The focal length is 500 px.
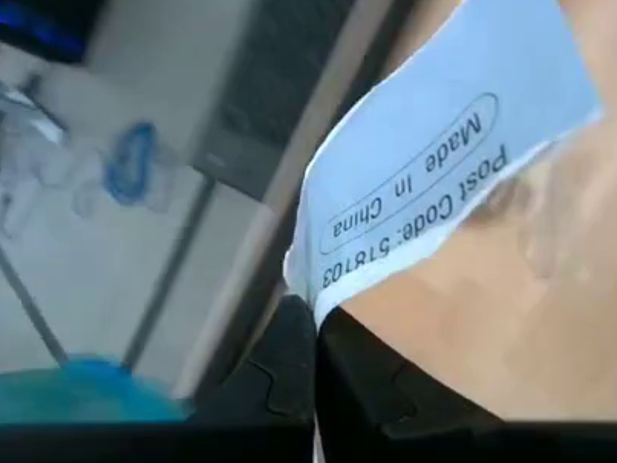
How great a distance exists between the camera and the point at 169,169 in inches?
64.03

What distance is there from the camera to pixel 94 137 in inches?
77.03

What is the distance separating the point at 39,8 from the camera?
1.858 meters

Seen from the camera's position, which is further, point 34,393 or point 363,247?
point 34,393

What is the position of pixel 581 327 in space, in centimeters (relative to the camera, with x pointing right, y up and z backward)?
(12.6, -4.5, -23.9)

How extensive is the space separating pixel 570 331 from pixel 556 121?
19.0 centimetres

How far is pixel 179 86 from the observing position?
1675 mm

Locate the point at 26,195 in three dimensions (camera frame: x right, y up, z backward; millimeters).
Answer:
(-1332, 171, -2237)

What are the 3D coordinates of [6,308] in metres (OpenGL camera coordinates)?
(-1.407, -0.360, -2.190)

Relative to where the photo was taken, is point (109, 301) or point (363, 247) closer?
point (363, 247)

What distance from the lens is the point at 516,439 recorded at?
0.118 feet

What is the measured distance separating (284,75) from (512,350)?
0.486 meters

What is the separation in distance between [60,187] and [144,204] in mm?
638

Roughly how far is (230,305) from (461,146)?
0.912ft

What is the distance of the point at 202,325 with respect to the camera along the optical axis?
4.654 feet

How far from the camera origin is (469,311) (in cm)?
26.9

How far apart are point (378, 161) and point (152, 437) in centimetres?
7.9

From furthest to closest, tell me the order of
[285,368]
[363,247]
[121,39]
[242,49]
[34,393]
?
[121,39]
[242,49]
[34,393]
[363,247]
[285,368]

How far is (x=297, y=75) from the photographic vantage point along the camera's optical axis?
62.9cm

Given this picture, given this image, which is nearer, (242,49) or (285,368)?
(285,368)

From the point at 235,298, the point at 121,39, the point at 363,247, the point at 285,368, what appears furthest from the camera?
the point at 121,39

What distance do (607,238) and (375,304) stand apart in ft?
0.403

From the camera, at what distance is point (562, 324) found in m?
0.244
